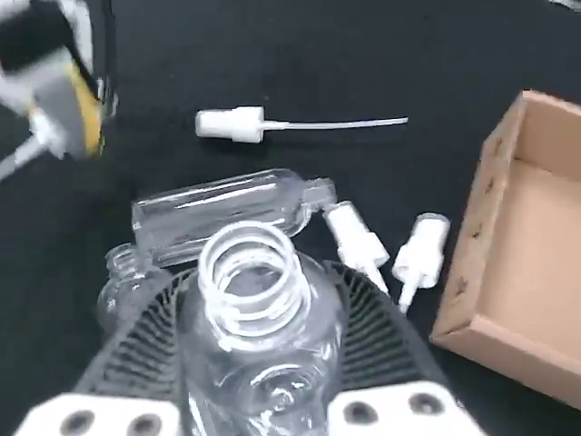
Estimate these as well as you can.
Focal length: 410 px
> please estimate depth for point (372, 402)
Approximately 0.078 meters.
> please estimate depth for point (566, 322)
Approximately 0.235 meters.
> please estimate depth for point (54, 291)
Approximately 0.238 meters.
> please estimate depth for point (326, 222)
Approximately 0.255 meters.
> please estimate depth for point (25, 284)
Approximately 0.239 meters.
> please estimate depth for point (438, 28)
Approximately 0.325 meters.
